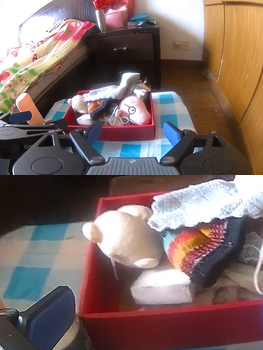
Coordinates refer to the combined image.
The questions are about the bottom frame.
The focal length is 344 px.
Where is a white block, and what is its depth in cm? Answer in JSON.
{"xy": [162, 289], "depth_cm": 32.4}
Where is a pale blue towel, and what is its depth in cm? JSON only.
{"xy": [219, 199], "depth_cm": 36.7}
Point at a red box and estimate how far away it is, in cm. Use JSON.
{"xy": [219, 323], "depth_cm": 30.5}
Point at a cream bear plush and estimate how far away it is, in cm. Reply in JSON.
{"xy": [127, 239], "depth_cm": 35.4}
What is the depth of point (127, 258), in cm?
35.3
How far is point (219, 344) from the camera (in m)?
0.33
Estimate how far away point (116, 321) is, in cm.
29.7
